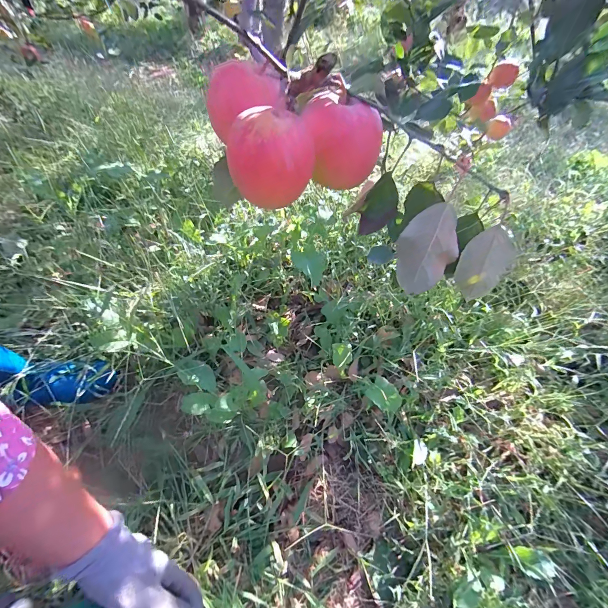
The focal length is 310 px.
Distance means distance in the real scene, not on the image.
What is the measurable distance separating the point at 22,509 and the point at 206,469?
1.100 feet

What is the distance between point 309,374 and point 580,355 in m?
0.587

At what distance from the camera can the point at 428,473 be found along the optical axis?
56.8cm

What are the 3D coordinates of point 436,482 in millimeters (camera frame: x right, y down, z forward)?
(234, 316, 555)

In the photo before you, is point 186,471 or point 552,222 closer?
point 186,471

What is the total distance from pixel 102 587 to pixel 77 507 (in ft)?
0.275

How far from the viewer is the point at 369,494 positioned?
1.955 feet

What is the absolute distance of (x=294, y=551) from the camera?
0.548 meters

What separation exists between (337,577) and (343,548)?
4.1cm

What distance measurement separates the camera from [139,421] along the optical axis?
2.062 feet

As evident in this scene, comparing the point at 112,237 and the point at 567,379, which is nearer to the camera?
the point at 567,379

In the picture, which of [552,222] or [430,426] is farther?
[552,222]

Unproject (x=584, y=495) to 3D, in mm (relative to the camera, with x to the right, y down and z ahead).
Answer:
(492, 335, 548)

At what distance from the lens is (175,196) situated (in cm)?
106.9

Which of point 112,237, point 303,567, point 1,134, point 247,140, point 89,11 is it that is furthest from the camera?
point 89,11

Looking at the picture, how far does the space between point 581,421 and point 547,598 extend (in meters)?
0.327

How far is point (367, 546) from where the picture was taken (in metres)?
0.546

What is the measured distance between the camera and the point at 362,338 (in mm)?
714

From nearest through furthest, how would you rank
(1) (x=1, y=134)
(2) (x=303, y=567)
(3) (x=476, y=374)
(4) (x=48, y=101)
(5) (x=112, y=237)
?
(2) (x=303, y=567), (3) (x=476, y=374), (5) (x=112, y=237), (1) (x=1, y=134), (4) (x=48, y=101)

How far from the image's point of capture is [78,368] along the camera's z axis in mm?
697

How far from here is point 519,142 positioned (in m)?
2.096

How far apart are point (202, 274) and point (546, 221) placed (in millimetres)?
1233

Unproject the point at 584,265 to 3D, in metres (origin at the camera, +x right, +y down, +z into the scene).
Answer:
(0.939, -0.131, 1.049)
